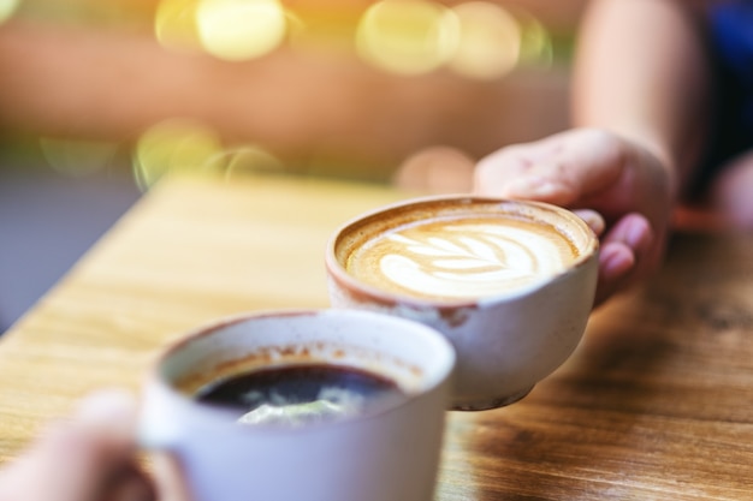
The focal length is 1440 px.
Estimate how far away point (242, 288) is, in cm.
65.7
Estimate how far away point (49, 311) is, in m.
0.628
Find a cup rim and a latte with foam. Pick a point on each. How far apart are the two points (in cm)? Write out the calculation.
Cup rim: at (304, 312), depth ≈ 44.6 cm
Latte with foam: at (458, 249), depth ≈ 51.0 cm
Gap in the image plane ≈ 5.5 cm
Depth gap = 51.0 - 44.6 = 6.4 cm
Distance = √(gap in the image plane² + depth gap²) = √(5.5² + 6.4²) = 8.4 cm
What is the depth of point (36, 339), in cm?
60.0
